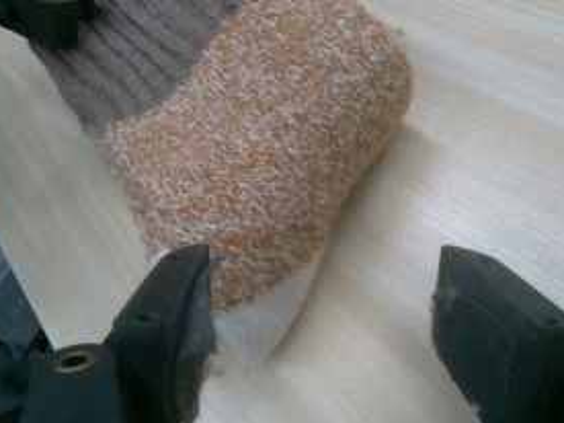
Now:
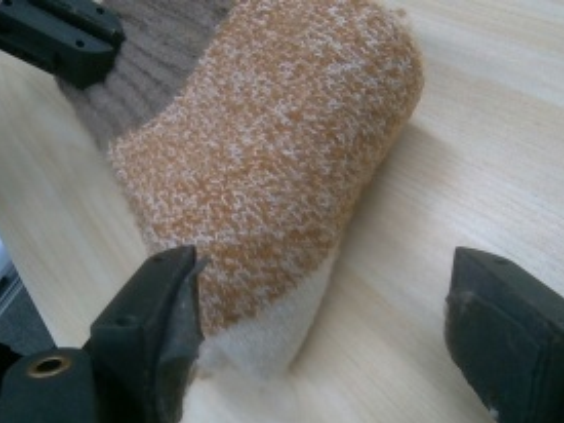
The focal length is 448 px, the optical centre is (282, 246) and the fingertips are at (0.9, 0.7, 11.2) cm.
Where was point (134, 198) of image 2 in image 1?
[137, 183]
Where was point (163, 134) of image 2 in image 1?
[166, 123]
